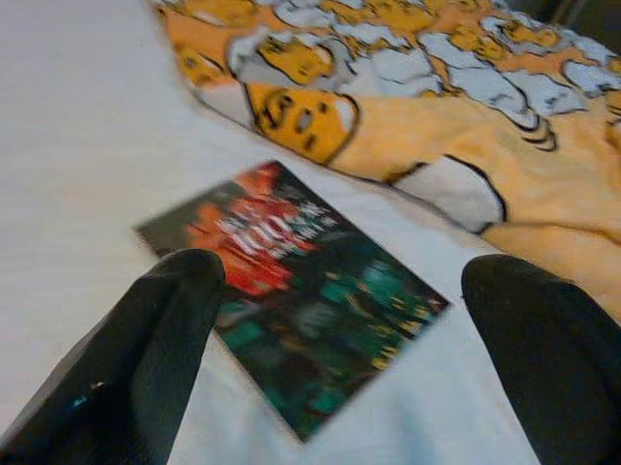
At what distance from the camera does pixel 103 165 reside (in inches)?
13.48

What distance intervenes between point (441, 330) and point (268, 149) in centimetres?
23.3

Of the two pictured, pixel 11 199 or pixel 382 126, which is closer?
pixel 11 199

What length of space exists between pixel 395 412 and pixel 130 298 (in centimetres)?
20.4

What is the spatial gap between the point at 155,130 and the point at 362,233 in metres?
0.234

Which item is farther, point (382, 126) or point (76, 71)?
point (76, 71)

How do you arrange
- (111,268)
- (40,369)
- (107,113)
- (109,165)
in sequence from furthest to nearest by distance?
(107,113) → (109,165) → (111,268) → (40,369)

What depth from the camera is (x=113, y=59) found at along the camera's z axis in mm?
471

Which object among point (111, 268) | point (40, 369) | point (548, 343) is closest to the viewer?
point (548, 343)

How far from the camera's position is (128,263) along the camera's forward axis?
0.274 metres

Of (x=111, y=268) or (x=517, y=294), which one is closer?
(x=517, y=294)

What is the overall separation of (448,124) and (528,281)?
335mm

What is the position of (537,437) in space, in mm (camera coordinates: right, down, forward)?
(42, 40, 74)

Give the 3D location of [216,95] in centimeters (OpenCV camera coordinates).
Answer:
(-10.6, -14.5, 41.3)

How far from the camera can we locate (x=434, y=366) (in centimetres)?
25.6

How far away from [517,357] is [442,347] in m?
0.199

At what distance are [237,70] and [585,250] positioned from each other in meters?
0.411

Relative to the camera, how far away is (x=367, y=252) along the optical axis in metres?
0.303

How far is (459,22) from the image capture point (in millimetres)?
733

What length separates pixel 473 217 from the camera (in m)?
0.334

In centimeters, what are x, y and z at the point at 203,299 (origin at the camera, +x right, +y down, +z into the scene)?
(-2.5, 1.5, 8.6)

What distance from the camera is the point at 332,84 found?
0.476 m

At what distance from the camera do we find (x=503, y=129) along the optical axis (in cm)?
40.7
